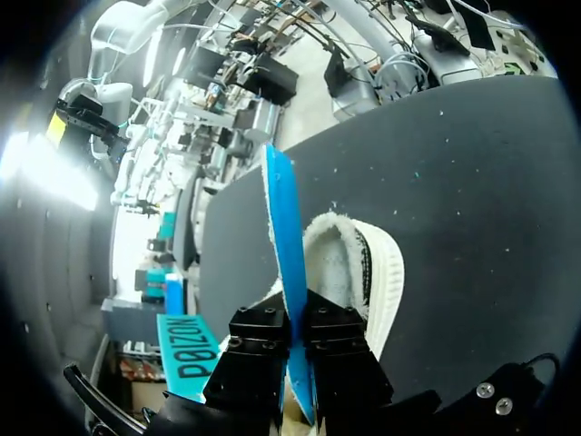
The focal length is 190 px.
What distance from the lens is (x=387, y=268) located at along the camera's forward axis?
0.334 ft

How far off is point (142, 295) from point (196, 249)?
95.8 cm

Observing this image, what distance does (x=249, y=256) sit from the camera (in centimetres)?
31.4

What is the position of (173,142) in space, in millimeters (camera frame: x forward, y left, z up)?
(2861, 2293, 1525)

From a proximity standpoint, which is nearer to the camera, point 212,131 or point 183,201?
point 183,201

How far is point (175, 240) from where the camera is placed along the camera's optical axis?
1.668 m

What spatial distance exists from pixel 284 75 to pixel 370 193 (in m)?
2.184

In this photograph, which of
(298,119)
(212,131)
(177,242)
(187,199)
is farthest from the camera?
(212,131)

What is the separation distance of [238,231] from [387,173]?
29.5 centimetres

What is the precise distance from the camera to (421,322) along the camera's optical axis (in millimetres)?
103

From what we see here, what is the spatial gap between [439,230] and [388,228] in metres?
0.043

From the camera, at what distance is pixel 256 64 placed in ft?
4.638

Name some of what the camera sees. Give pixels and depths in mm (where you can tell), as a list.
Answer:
- insole (280, 219): 86 mm
- shoe (372, 273)

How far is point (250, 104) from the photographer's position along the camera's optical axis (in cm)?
172.4

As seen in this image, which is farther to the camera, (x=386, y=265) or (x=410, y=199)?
(x=410, y=199)

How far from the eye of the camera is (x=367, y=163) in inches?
6.56

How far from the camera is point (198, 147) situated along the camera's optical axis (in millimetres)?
3239

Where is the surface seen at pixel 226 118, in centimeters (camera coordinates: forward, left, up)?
(176.3, 74.5, 112.9)
